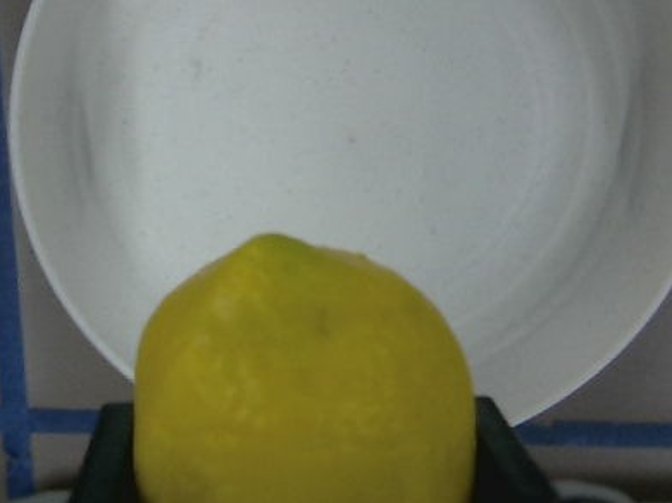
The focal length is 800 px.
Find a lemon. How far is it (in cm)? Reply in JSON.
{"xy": [304, 436], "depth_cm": 11.7}
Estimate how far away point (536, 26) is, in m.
0.236
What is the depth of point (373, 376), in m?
0.121
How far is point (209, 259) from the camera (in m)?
0.259
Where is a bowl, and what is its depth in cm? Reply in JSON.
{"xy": [367, 14], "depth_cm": 23.8}
